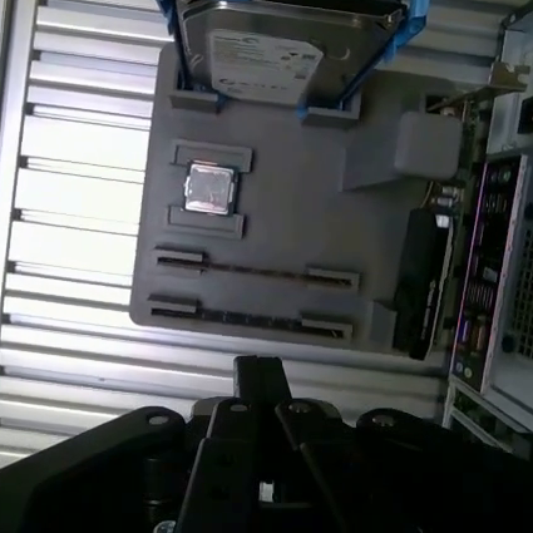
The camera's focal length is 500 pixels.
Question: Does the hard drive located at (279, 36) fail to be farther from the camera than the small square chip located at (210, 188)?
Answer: yes

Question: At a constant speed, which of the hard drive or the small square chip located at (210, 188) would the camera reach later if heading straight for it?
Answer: the small square chip

